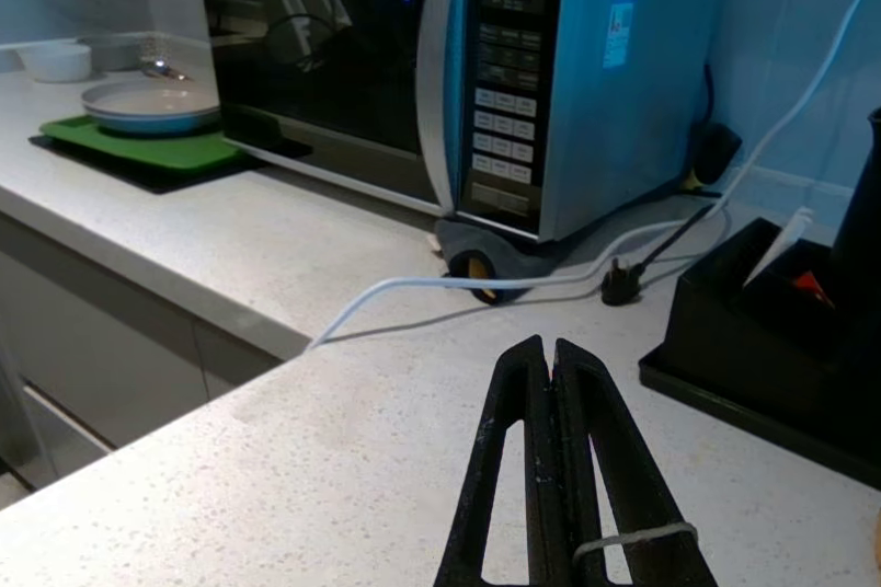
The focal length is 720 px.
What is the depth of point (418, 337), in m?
0.592
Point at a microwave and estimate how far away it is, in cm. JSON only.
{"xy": [493, 111], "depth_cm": 64.4}
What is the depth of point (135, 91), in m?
1.031
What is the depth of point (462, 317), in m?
0.623
